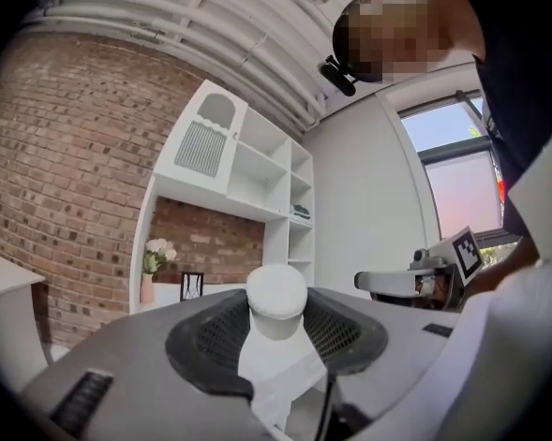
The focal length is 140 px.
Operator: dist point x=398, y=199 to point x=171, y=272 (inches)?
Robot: The distance is about 63.1 inches.
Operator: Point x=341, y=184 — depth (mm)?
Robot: Its depth is about 1258 millimeters.
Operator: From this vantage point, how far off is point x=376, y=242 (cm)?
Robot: Depth: 94.6 centimeters.
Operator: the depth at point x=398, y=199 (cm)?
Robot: Estimated at 87.6 centimeters.
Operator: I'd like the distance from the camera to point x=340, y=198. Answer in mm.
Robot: I'd estimate 1240 millimeters.
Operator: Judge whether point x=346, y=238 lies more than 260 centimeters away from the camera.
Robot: no
